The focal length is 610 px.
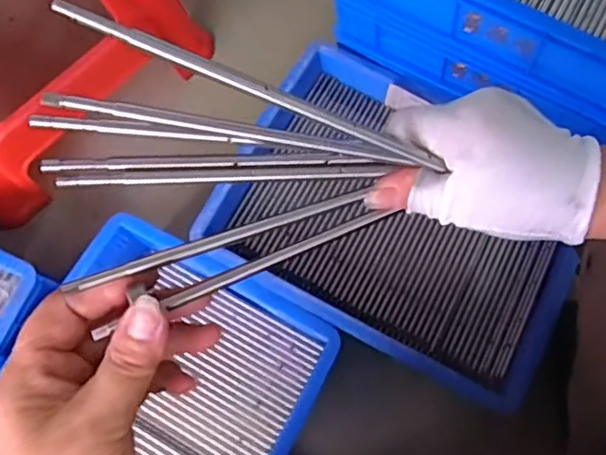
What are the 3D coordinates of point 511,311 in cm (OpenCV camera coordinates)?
(24.4, 9.7, 69.9)

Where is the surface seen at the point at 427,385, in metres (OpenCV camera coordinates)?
(0.140, 0.172, 0.684)

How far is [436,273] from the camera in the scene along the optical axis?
72.0 centimetres

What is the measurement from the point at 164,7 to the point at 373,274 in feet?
1.416

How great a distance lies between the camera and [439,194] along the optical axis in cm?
31.1

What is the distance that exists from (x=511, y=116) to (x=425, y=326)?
459mm

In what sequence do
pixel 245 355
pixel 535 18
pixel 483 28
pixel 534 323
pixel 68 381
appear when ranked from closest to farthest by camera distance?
pixel 68 381, pixel 535 18, pixel 483 28, pixel 534 323, pixel 245 355

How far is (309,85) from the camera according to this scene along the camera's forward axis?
77.7 centimetres

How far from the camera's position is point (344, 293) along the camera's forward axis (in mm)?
731

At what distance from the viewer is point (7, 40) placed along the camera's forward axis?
0.898 meters

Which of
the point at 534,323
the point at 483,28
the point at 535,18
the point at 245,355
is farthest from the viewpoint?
the point at 245,355

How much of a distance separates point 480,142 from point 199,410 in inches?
21.03

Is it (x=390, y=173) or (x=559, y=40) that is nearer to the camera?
(x=390, y=173)

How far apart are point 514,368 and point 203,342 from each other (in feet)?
1.458

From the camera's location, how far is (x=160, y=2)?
30.44 inches

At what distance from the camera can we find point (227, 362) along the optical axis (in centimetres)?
73.7

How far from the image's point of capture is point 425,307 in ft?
2.372

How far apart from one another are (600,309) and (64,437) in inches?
14.02

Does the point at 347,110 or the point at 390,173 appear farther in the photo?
the point at 347,110

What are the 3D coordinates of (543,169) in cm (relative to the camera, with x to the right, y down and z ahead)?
(11.9, -2.8, 28.7)

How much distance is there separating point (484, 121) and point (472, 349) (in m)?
0.474

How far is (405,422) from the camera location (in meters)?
0.690

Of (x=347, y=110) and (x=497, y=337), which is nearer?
(x=497, y=337)
